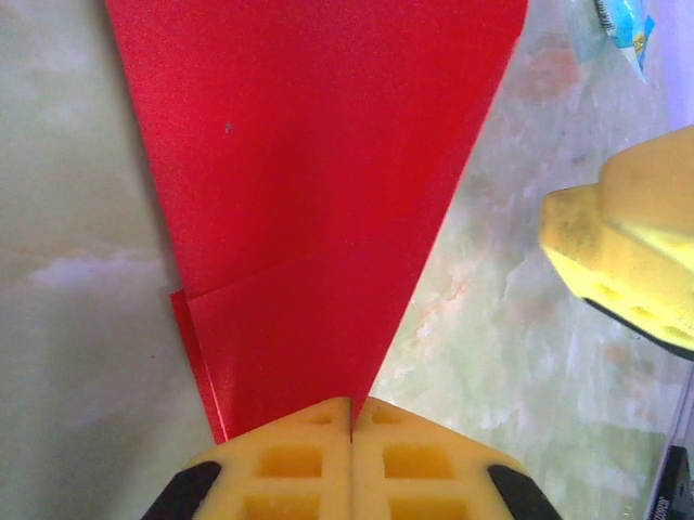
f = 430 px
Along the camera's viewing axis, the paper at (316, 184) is ten centimetres out.
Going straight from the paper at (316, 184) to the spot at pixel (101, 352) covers five centimetres.
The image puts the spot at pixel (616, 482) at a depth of twenty-six centimetres.
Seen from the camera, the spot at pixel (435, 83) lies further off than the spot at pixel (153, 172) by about six centimetres.
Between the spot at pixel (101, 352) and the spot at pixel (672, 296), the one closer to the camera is the spot at pixel (101, 352).
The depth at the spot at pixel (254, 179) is nine centimetres.
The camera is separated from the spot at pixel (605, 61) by twenty-nine centimetres.
